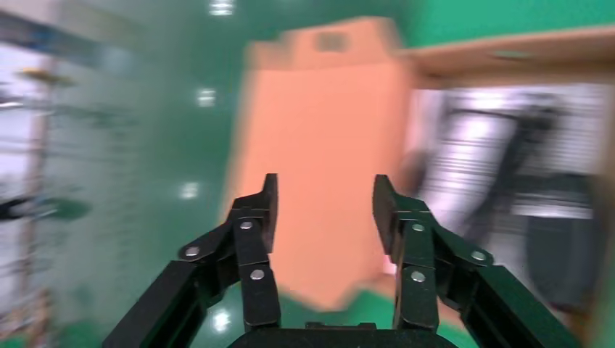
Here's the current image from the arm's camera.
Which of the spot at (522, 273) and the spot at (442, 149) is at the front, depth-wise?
The spot at (522, 273)
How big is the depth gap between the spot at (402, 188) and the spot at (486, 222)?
Approx. 2.1 inches
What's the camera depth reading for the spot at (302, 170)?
Approx. 14.9 inches
